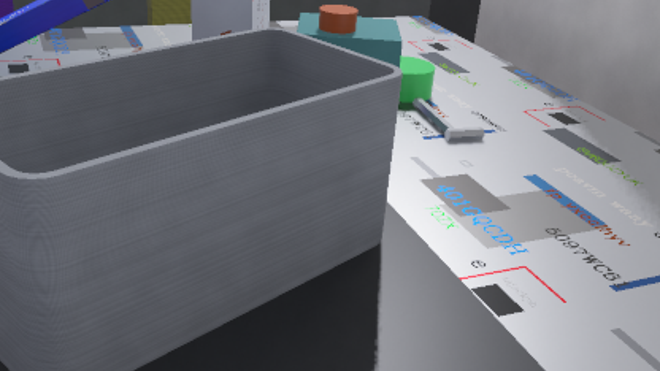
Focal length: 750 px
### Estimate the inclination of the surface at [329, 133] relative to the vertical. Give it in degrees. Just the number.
0

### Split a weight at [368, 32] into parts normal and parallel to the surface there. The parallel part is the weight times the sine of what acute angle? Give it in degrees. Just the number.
1

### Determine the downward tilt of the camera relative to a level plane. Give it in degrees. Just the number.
27

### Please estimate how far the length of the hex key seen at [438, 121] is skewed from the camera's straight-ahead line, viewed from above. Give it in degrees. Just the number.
19

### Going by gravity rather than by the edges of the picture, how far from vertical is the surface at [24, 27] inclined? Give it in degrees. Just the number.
0

